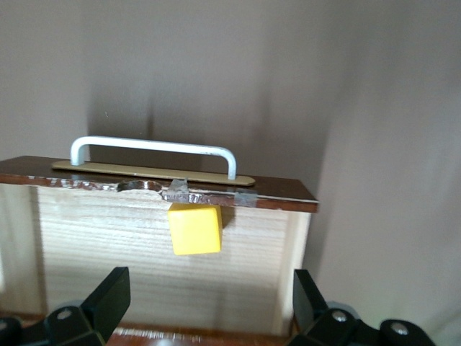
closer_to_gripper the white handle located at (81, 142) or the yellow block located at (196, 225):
The yellow block
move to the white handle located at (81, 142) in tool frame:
Left by 0.137 m / up by 0.078 m / forward by 0.120 m
